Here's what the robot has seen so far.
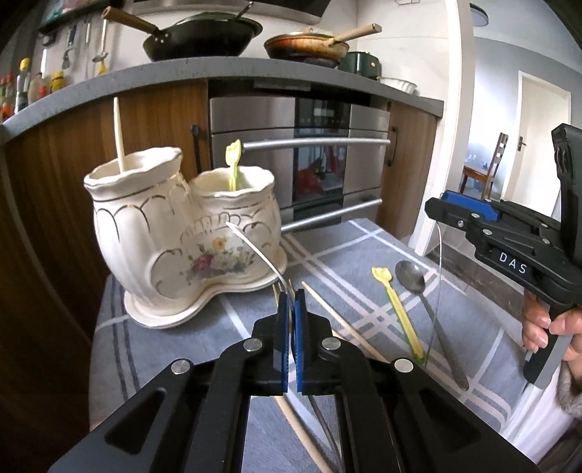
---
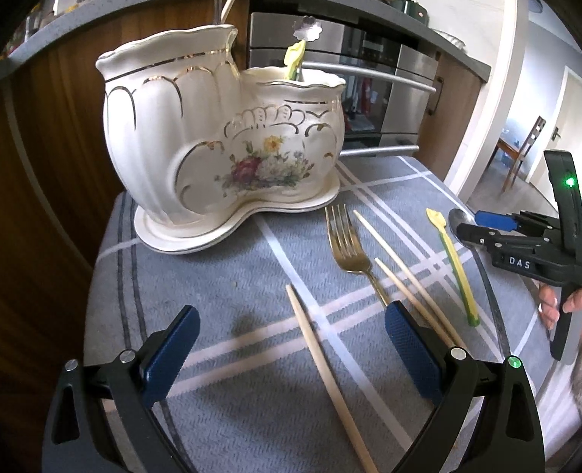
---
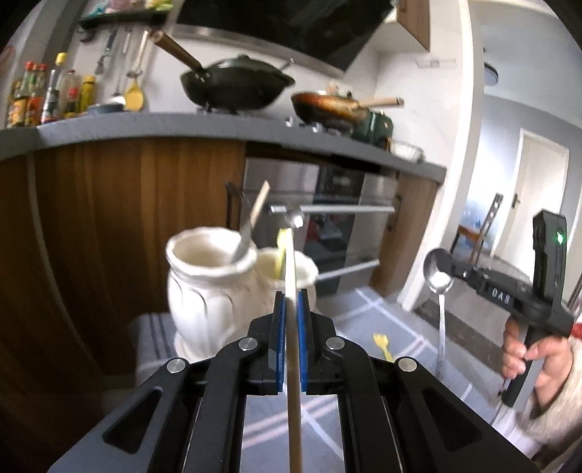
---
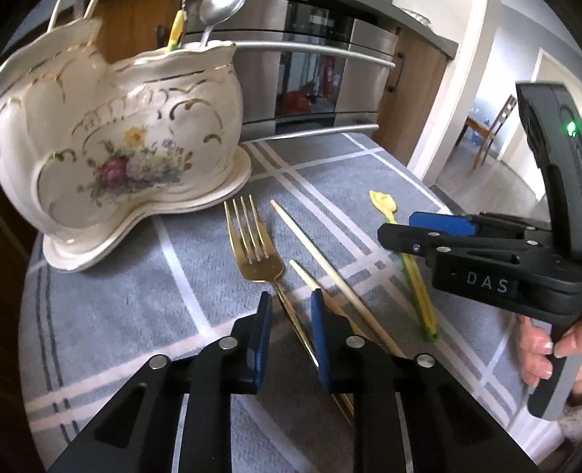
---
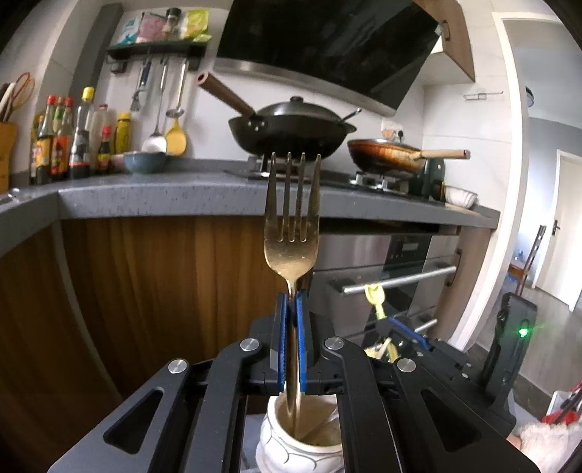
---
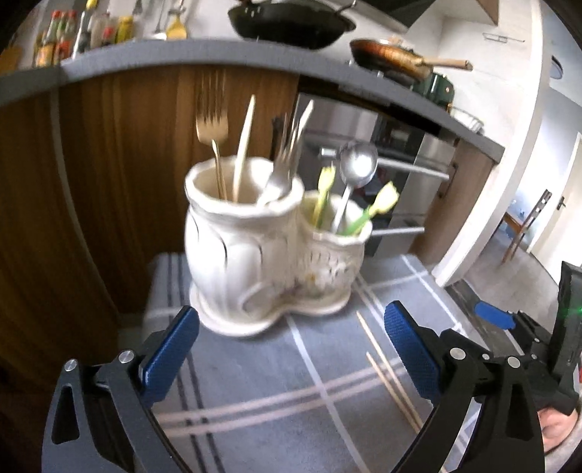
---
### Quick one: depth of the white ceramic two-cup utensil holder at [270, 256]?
0.158 m

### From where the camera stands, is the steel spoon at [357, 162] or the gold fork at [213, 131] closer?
The gold fork

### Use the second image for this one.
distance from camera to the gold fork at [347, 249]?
0.187 m

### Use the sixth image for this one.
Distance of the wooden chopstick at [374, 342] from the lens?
0.246 m

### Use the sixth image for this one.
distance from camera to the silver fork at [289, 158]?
0.169 m

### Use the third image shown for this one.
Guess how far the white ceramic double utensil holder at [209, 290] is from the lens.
0.181 m

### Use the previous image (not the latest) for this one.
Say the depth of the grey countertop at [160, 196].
0.282 m

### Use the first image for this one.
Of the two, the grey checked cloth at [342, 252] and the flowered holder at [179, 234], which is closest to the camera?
The flowered holder

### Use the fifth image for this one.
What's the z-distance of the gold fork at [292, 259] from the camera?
0.125 m

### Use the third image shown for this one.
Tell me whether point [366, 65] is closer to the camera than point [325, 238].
No

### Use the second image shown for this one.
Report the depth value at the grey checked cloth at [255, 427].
0.095 m

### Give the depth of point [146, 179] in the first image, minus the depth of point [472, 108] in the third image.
-0.647 m

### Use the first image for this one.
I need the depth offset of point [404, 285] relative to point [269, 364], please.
0.184 m

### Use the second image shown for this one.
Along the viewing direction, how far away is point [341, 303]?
0.155 m

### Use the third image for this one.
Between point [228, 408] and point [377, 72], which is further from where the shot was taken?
Point [377, 72]

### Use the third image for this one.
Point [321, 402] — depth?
0.220 m

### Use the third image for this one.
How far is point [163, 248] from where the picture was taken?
0.452 m

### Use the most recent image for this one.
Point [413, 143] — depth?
0.549 m

